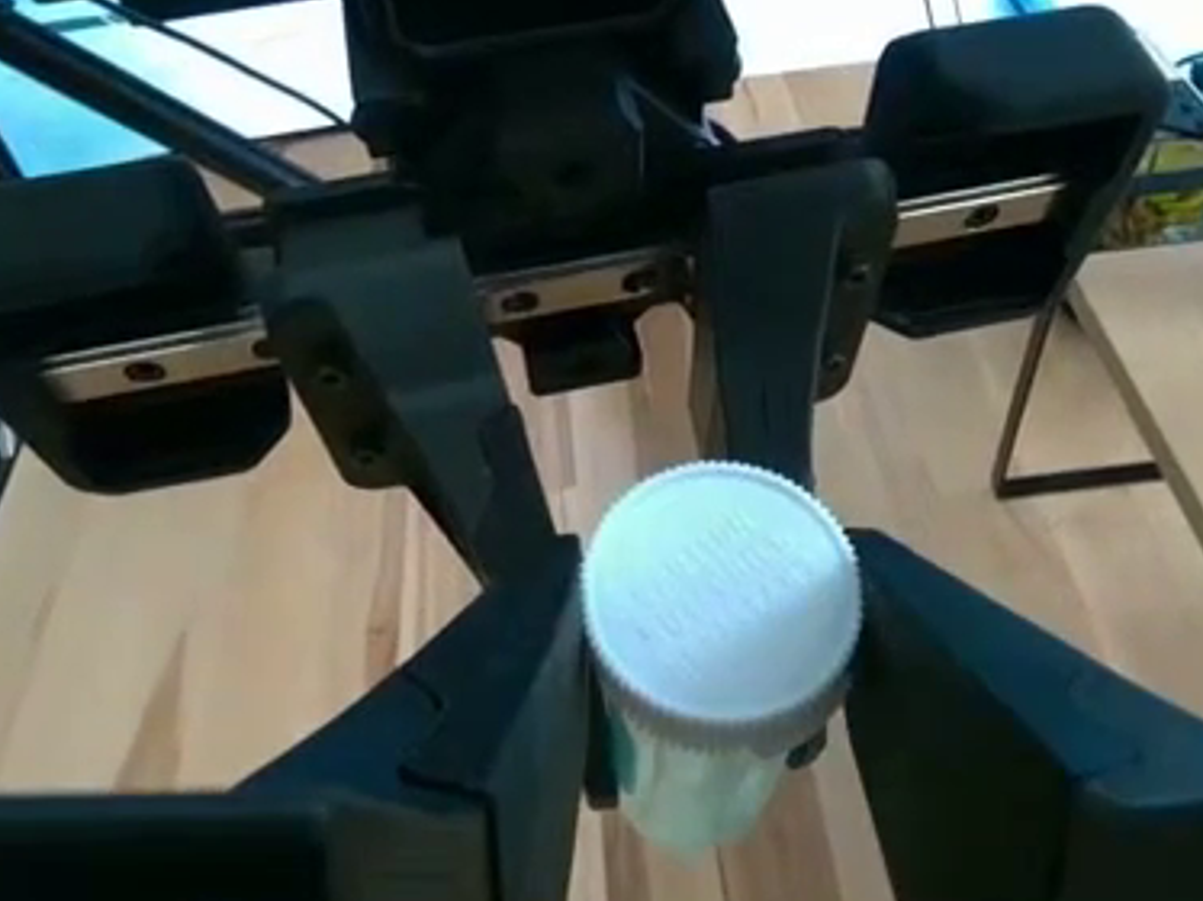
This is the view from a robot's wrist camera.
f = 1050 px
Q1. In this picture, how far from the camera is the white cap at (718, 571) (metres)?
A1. 0.097

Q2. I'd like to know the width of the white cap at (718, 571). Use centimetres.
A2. 2.5

